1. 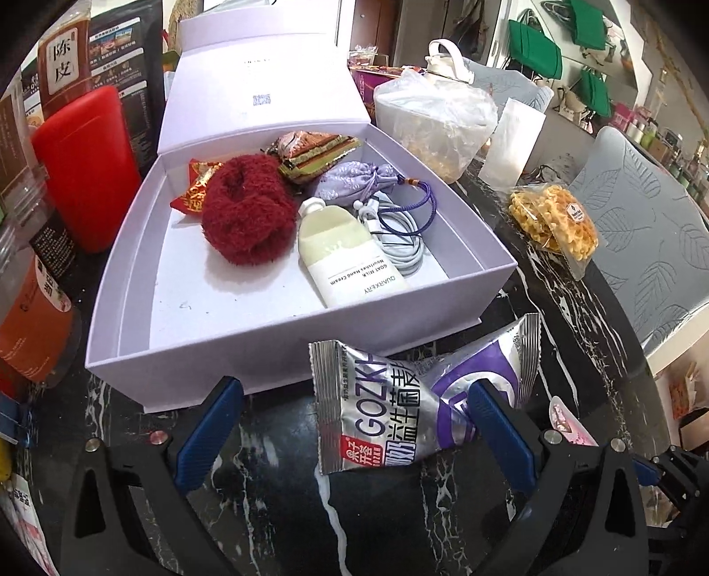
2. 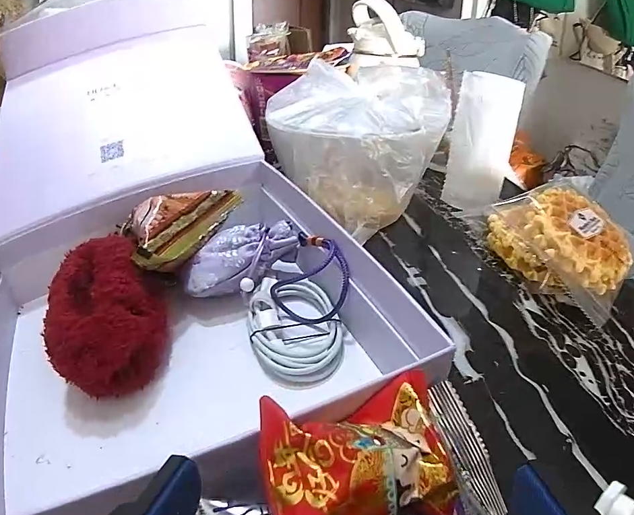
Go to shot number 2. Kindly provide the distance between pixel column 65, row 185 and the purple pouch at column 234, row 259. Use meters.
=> 0.154
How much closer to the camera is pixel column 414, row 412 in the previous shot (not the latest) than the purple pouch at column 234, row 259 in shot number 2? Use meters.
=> 0.134
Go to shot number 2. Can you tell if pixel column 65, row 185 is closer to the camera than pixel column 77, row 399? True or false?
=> False
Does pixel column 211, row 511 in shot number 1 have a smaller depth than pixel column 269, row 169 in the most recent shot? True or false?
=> True
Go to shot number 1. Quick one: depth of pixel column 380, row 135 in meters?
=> 0.231
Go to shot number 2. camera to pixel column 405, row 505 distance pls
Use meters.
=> 0.101
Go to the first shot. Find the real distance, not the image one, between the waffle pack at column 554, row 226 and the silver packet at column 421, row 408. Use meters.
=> 0.230
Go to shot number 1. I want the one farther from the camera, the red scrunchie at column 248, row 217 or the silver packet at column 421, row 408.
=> red scrunchie
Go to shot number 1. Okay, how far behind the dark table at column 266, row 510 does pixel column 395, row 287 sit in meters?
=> 0.066
